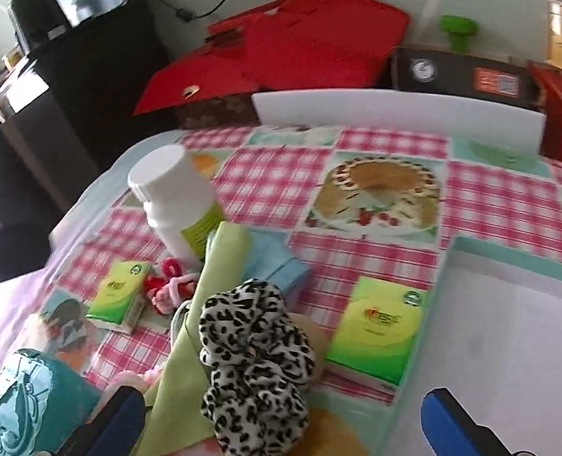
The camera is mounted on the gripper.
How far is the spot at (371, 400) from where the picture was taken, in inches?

The depth is 6.5in.

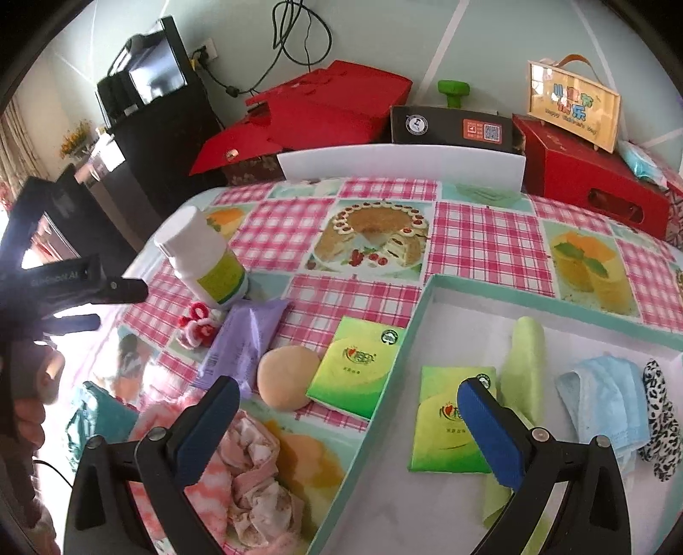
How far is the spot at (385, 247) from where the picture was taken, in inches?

The depth is 9.6in.

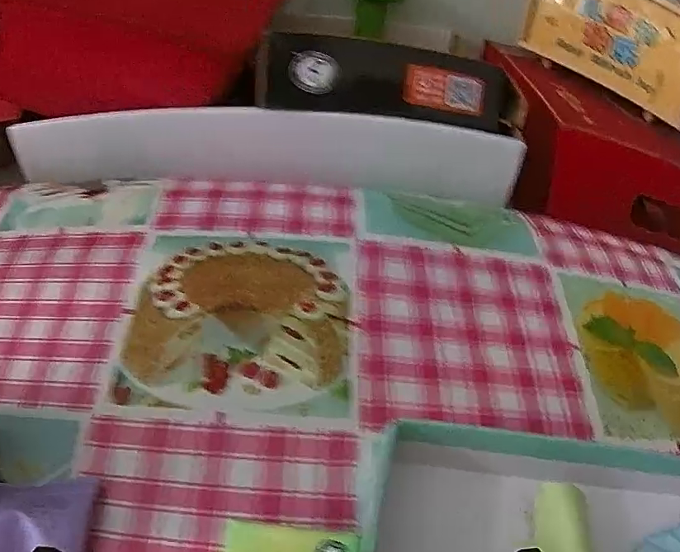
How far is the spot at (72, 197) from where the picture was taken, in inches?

The depth is 12.0in.

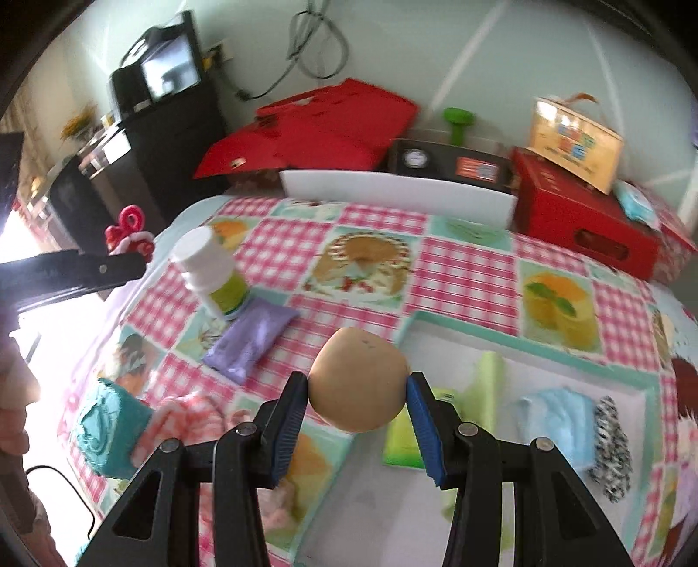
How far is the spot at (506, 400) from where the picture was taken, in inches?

The depth is 7.5in.

